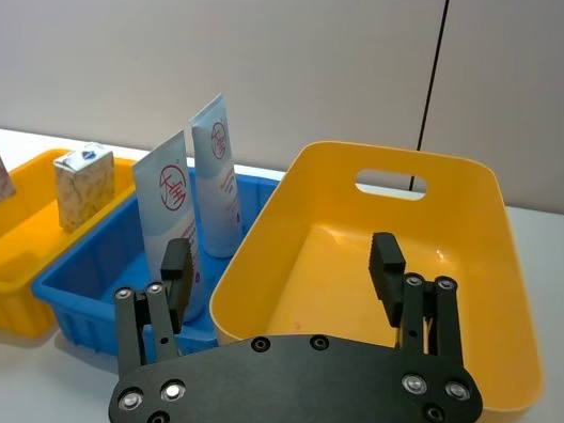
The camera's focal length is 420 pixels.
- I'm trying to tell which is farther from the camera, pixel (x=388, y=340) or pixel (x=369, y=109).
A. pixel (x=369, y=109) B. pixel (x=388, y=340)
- A
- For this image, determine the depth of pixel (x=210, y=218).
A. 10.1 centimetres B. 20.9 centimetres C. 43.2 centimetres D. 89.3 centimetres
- C
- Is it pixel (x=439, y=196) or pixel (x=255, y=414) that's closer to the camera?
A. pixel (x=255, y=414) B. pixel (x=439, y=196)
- A
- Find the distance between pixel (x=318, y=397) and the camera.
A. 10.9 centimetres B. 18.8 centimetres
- A
